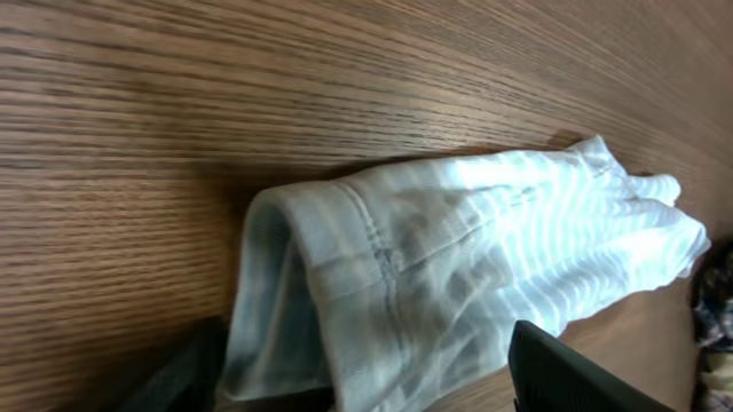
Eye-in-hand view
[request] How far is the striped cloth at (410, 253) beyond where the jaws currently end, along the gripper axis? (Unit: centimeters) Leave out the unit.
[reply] 2.1
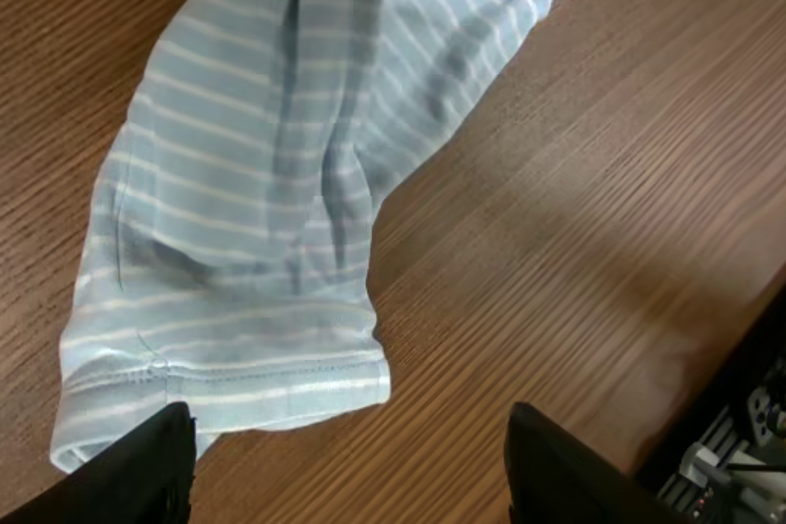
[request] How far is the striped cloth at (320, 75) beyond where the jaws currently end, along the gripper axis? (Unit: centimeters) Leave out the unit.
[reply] 12.6
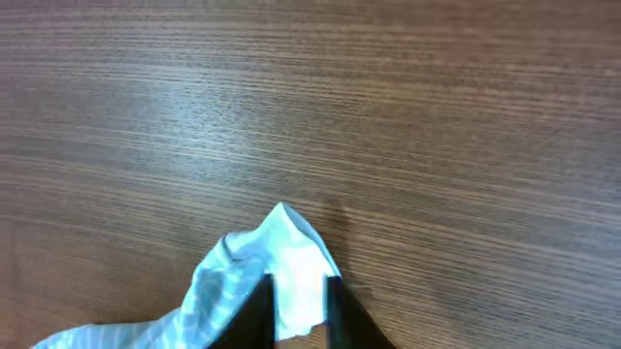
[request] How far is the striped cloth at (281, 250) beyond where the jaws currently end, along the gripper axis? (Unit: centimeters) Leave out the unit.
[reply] 6.9
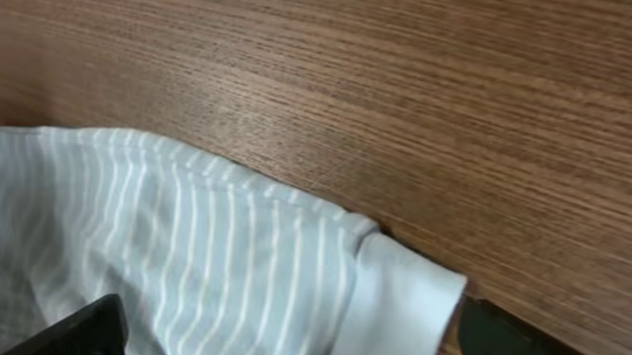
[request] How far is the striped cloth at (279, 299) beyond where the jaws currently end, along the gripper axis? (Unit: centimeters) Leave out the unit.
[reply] 4.1
